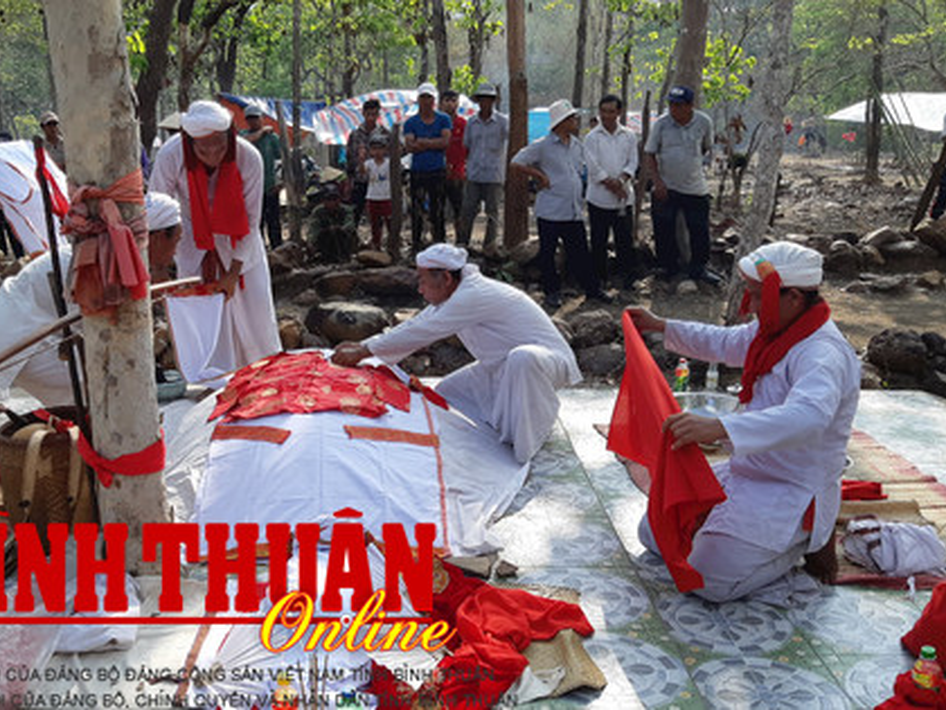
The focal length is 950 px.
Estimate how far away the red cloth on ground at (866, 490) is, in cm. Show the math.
Edge pixels: (840, 490), (884, 490)
Physical span ~ 19.3 cm
Apparent span = 884 - 840 = 44 px
Depth = focal length * physical span / apparent span = 950 * 19.3 / 44 = 416.7 cm
